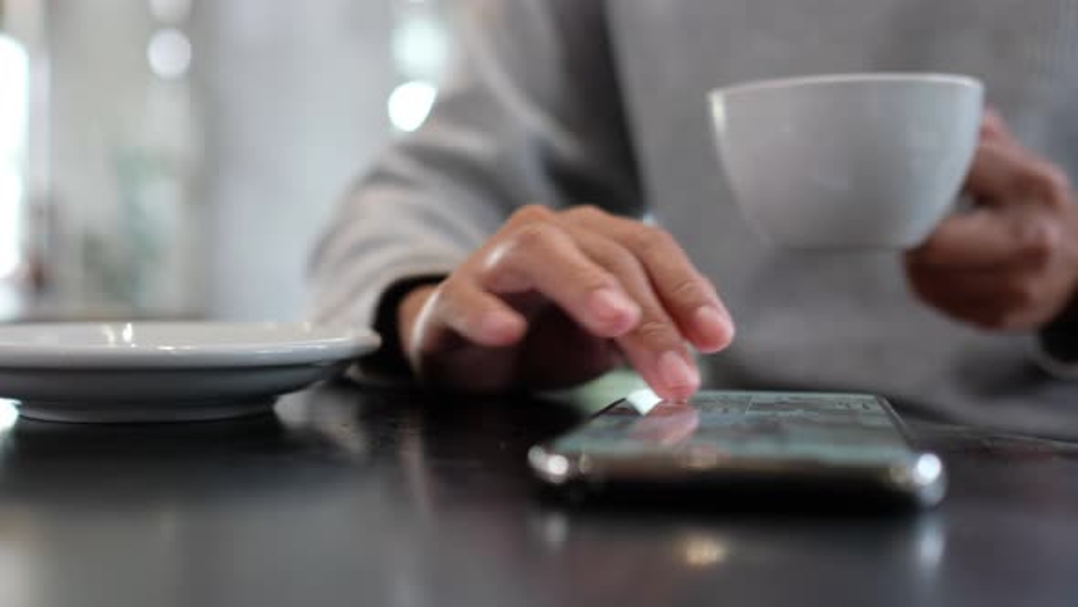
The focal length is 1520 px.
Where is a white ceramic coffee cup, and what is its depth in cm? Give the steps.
Location: (846, 154)
Opposite edges: (722, 161), (974, 147)
Span in the image = sqrt((974 - 722)^2 + (161 - 147)^2) = 252 px
Physical span: about 7.1 cm
Distance from the camera = focal length * physical span / span in the image = 1520 * 7.1 / 252 = 42.8 cm
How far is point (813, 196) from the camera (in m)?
0.434
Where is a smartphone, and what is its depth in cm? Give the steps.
Location: (748, 447)
Opposite edges: (536, 447), (941, 461)
Span in the image = sqrt((941 - 536)^2 + (461 - 447)^2) = 405 px
Physical span: about 8.3 cm
Distance from the camera = focal length * physical span / span in the image = 1520 * 8.3 / 405 = 31.2 cm
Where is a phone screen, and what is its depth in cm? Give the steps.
Location: (746, 428)
Opposite edges: (560, 439), (903, 436)
Span in the image = sqrt((903 - 560)^2 + (439 - 436)^2) = 343 px
Physical span: about 7.5 cm
Distance from the camera = focal length * physical span / span in the image = 1520 * 7.5 / 343 = 33.2 cm
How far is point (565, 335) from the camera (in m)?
0.532
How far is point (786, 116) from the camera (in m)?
0.424
